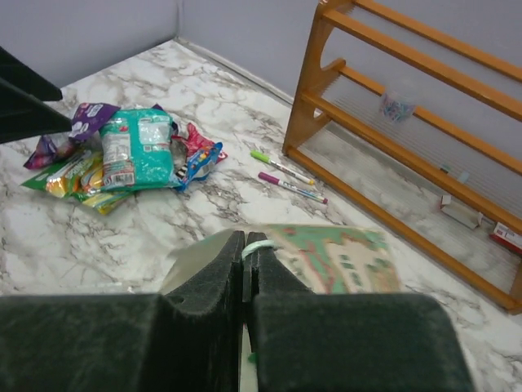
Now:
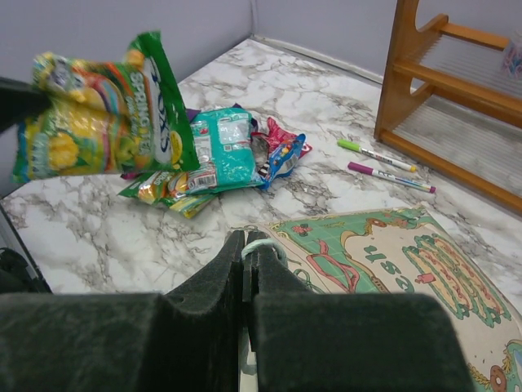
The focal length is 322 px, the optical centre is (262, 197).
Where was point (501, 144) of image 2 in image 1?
[377, 168]
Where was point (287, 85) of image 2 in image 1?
[208, 93]
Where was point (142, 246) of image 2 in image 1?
[48, 240]
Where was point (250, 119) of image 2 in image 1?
[171, 122]
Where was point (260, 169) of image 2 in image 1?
[178, 171]
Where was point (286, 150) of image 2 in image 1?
[204, 156]
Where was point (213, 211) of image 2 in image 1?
[128, 209]
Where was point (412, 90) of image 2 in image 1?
[316, 114]
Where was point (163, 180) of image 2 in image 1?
[76, 174]
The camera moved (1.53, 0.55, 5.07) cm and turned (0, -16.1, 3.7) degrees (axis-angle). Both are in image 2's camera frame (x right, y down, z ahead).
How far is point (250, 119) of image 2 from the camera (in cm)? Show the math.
Match in image 1: (171, 122)
Lens distortion: small
Without the rotation = (171, 122) rotated by (0, 16.1, -3.7) degrees = (259, 128)
Shift in x = 259 - 250 = 9 px, too small to triangulate
Depth by eye ≈ 58.6 cm
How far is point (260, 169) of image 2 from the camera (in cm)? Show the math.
Match in image 1: (178, 171)
Lens distortion: small
Without the rotation = (178, 171) rotated by (0, 16.1, -3.7) degrees = (269, 174)
Shift in x = 269 - 260 = 9 px, too small to triangulate
Depth by eye ≈ 56.3 cm
